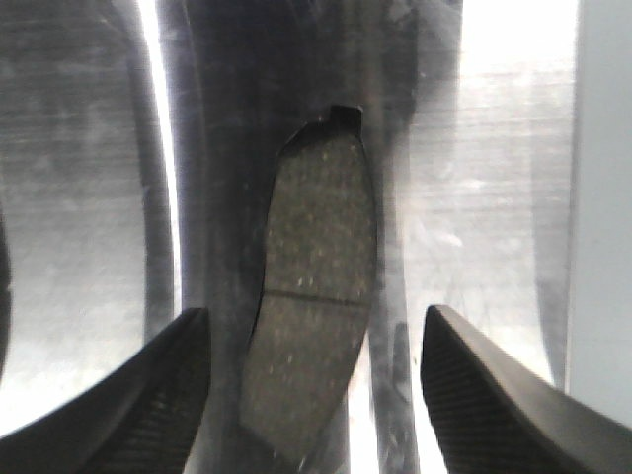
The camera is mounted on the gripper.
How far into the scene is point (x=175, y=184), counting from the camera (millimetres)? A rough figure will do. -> 161 millimetres.
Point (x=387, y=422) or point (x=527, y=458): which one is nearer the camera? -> Point (x=527, y=458).
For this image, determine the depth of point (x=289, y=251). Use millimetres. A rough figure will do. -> 150 millimetres.
